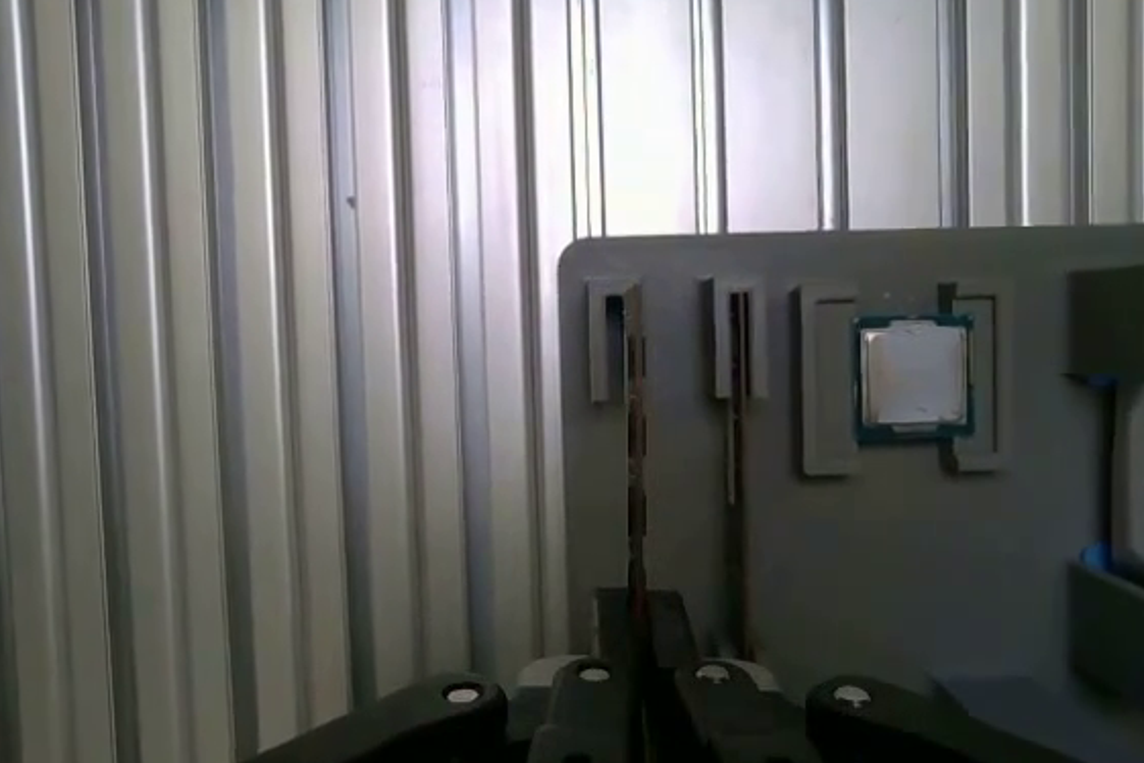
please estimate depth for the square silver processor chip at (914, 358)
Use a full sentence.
The square silver processor chip at (914, 358) sits 9.4 inches from the camera.
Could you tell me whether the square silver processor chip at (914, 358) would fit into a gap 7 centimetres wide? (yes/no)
yes
